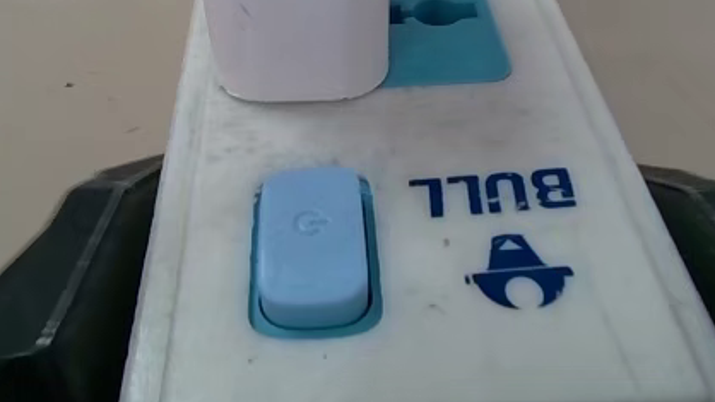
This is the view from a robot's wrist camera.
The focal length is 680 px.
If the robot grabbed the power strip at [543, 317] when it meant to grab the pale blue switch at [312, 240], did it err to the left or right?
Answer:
right
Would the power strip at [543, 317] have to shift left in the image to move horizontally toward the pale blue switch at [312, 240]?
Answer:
yes
